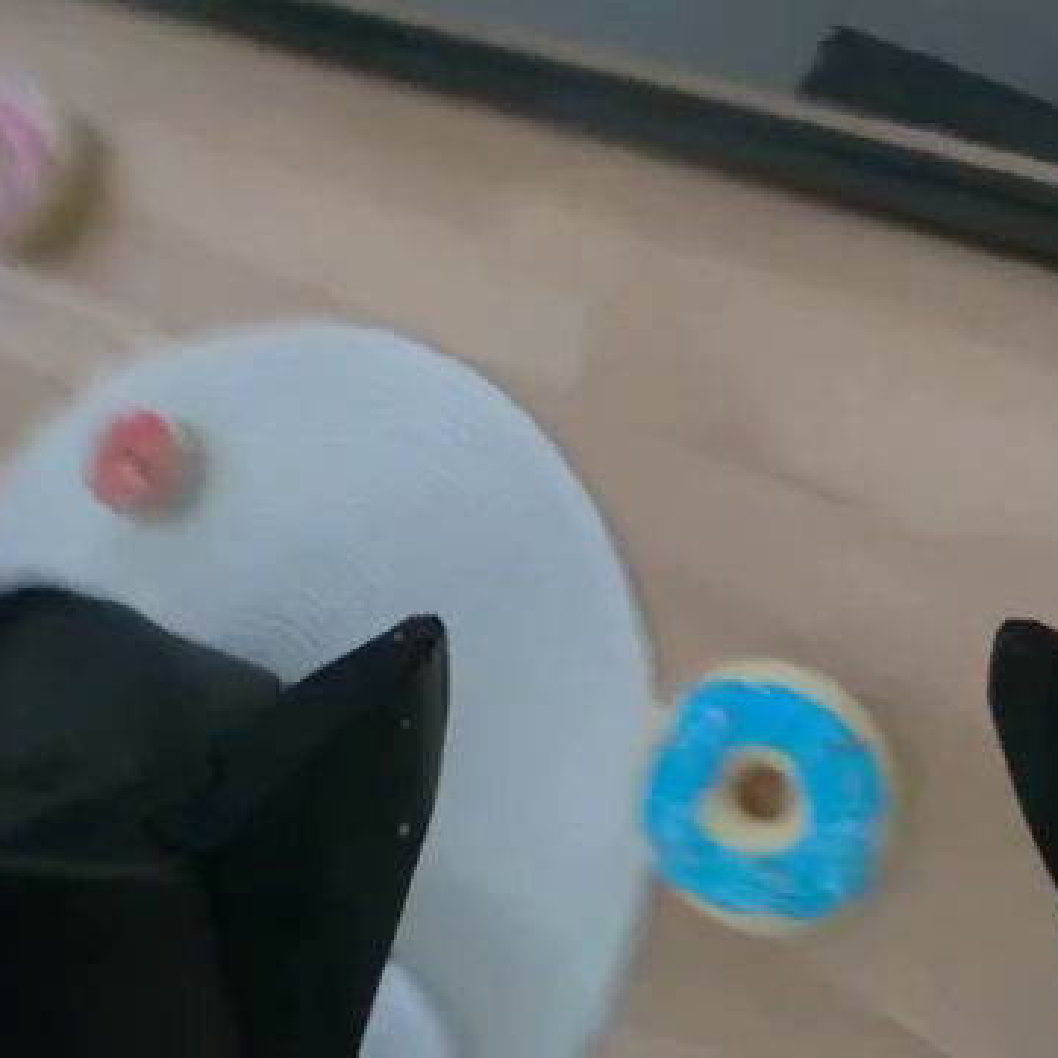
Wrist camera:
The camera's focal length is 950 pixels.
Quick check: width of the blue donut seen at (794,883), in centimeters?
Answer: Approx. 7.1 centimeters.
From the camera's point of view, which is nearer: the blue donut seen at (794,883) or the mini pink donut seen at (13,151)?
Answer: The blue donut.
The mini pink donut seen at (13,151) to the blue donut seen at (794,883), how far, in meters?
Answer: Approx. 0.501 meters.
